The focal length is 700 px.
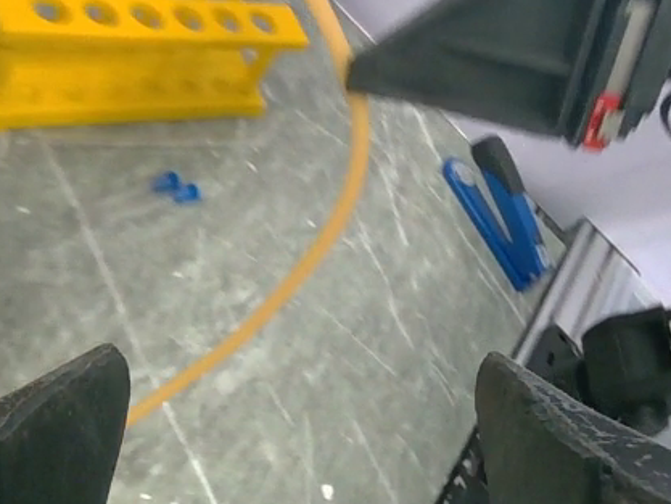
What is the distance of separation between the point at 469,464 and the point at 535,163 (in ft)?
1.314

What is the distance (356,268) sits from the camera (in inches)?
22.91

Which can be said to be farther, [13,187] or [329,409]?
[329,409]

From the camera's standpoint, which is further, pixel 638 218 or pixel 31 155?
pixel 638 218

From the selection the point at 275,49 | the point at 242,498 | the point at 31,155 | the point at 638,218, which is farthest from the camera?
the point at 638,218

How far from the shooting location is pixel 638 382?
1.603 ft

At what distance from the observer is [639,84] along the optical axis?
228mm

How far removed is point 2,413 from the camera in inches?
4.02

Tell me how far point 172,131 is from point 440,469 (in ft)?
1.096

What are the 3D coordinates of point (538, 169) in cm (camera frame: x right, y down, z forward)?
(23.5, -9.4, 81.0)

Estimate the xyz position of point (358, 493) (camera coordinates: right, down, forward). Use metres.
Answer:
(0.016, 0.169, 0.478)

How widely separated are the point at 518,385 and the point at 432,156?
61.4 centimetres

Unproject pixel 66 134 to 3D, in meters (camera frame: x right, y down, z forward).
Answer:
(-0.191, -0.083, 0.494)

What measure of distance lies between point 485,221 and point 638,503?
0.634 m

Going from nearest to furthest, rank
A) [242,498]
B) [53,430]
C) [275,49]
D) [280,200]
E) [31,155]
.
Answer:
1. [53,430]
2. [242,498]
3. [31,155]
4. [275,49]
5. [280,200]

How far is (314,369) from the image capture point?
50.9 cm

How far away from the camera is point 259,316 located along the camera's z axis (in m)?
0.498

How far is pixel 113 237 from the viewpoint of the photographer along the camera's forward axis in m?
0.474

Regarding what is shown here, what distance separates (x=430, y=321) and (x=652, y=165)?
329 millimetres

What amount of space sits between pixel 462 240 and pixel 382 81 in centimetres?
43.6

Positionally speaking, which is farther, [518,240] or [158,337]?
[518,240]

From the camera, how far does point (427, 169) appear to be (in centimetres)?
70.1

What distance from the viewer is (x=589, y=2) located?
0.232m
